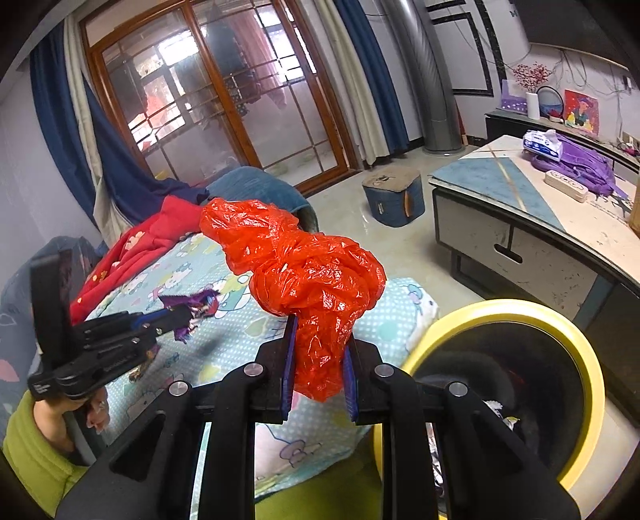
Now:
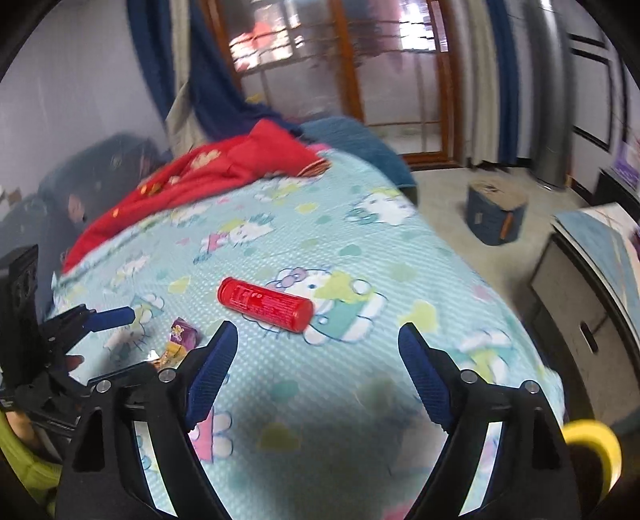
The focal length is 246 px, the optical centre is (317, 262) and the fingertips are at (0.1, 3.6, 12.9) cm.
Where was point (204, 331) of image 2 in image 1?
[161, 340]
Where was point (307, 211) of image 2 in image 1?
[211, 250]
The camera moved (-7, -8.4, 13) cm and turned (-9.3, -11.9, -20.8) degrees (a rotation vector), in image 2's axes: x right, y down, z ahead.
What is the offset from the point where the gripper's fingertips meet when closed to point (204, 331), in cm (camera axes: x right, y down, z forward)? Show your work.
Same point in image 1: (161, 340)
Lens distortion: large, but it has little effect on this depth
Corrected for the turn = (161, 340) rotated by (9.3, 11.9, 20.8) degrees = (218, 249)
Disparity in y = 249 - 331 = -82 px
Pixels from centre = 249 - 262 = -13 px
Depth = (focal length * move down - pixels from centre * move ahead) / disparity = (246 * (-8.4) - (-13) * 13) / (-82) = (-2066.4 - (-169)) / (-82) = -1897.4 / (-82) = 23.1 cm
Right of the camera ~ -11.8 cm
Down from the camera ~ 7.2 cm
Offset = (right, down, depth) - fingertips = (-11.8, 7.2, 23.1) - (0.1, 3.6, 12.9) = (-11.9, 3.6, 10.2) cm
Between the fingers? no
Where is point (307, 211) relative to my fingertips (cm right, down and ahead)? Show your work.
Same point in image 1: (211, 250)
Lens distortion: too large to triangulate
Estimated depth ~ 36.3 cm
Right of the camera ~ -1.6 cm
Down from the camera ~ -7.8 cm
Offset = (right, down, depth) - fingertips = (-1.6, -7.8, 36.3) - (0.1, 3.6, 12.9) = (-1.7, -11.4, 23.4) cm
Between the fingers? no
